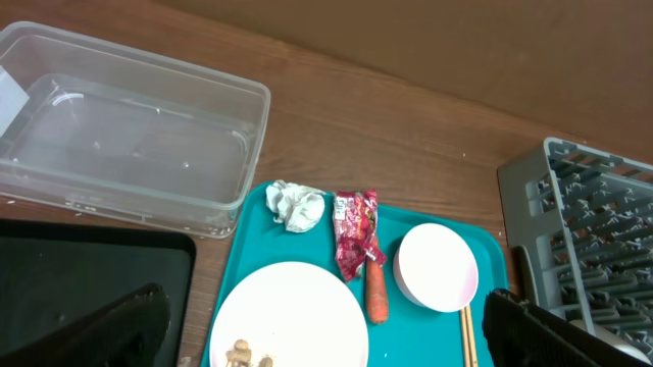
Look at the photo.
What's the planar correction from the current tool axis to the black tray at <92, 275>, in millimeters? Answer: Left: 275 mm, down: 193 mm
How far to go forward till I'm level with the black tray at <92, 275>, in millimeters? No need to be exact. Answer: 226 mm
